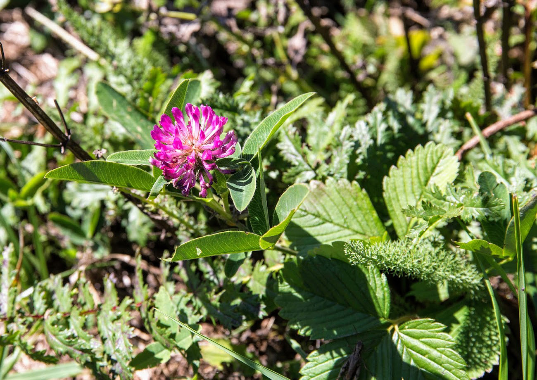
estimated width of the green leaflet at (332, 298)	3 cm.
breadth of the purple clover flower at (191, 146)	3 cm.
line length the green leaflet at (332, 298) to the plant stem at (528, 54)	19 cm.
